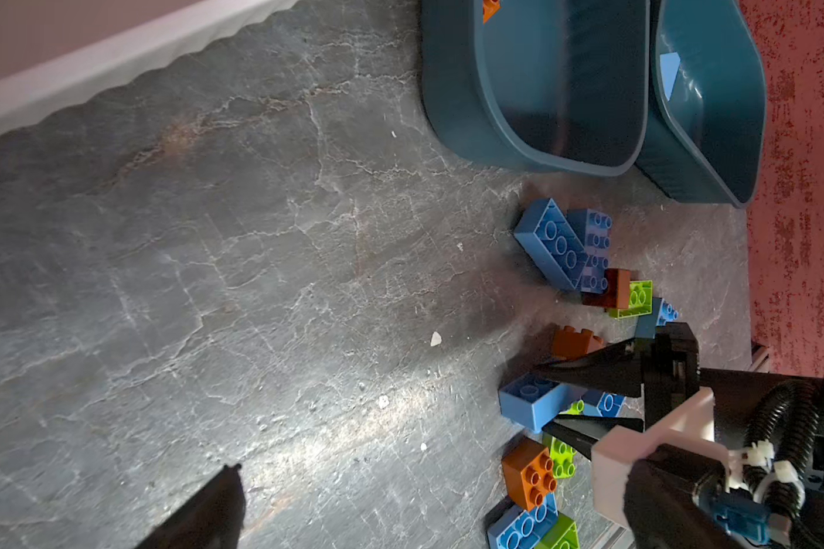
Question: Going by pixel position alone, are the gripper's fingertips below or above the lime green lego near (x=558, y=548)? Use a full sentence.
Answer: The gripper's fingertips appear above the lime green lego near (x=558, y=548) in the image.

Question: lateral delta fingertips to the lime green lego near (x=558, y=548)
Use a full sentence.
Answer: To line the gripper up with the lime green lego near (x=558, y=548), it needs to move 9.7 cm right.

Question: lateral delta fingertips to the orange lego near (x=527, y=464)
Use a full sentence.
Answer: To line the gripper up with the orange lego near (x=527, y=464), it needs to move 6.9 cm right.

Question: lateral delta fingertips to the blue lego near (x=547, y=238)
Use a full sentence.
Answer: To line the gripper up with the blue lego near (x=547, y=238), it needs to move 8.4 cm right.

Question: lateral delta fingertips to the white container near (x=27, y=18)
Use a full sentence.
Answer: To line the gripper up with the white container near (x=27, y=18), it needs to move 14.3 cm left.

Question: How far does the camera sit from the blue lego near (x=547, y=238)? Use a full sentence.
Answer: Looking through the camera, the blue lego near (x=547, y=238) is about 28.7 cm away.

